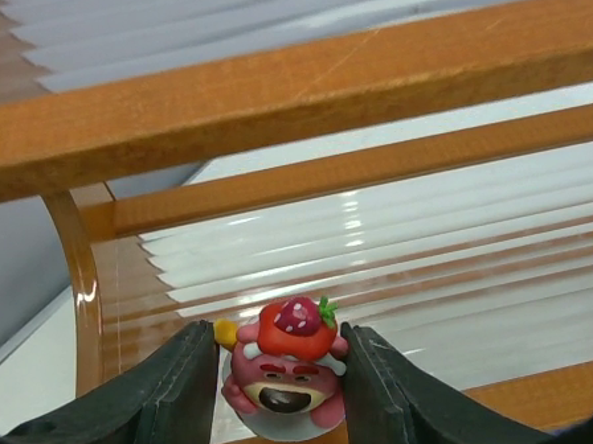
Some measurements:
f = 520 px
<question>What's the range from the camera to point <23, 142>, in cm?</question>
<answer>~9.0 cm</answer>
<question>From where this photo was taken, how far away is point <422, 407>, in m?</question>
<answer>~0.084 m</answer>
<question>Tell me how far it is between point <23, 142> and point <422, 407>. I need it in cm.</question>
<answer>~8.2 cm</answer>
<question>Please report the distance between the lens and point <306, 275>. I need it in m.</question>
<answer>~0.230 m</answer>
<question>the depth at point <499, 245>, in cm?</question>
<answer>~23.4 cm</answer>
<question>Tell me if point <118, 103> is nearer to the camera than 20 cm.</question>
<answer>Yes</answer>
